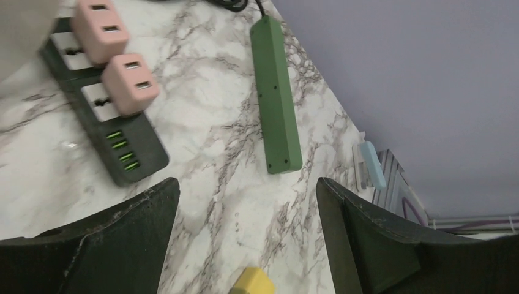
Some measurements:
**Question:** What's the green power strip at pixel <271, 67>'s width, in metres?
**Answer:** 0.052 metres

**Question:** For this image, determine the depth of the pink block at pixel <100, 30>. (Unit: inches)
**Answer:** 8.1 inches

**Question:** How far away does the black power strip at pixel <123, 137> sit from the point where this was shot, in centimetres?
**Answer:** 24.0 centimetres

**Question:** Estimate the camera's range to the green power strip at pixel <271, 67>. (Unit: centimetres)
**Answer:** 40.2 centimetres

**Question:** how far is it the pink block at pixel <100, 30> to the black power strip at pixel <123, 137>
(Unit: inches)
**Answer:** 3.5 inches

